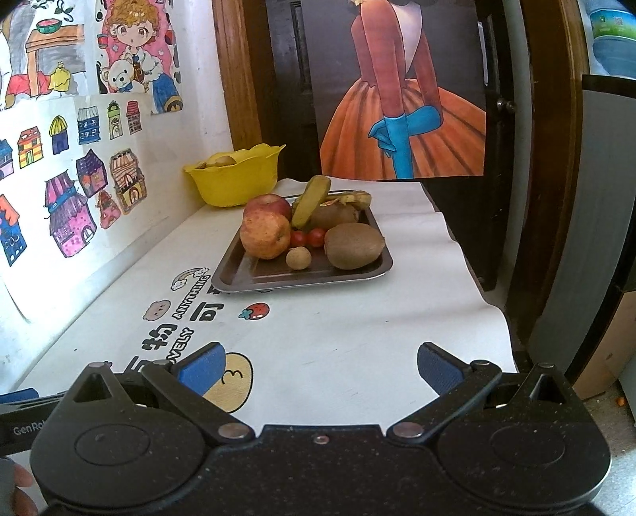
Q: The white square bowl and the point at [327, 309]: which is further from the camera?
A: not in view
Q: What is the Euclidean distance between the point at [474, 177] and the point at [351, 32]? (in mm) No need to be exact. Write numbers in words.
A: six hundred sixty-five millimetres
Q: How far is the yellow plastic bowl from me, looking through this camera? (in mm) No need to be exact. Write numbers in words.
A: five hundred thirty-eight millimetres
Q: Which one's nearer, the point at [185, 100] or the point at [498, 331]?
A: the point at [498, 331]
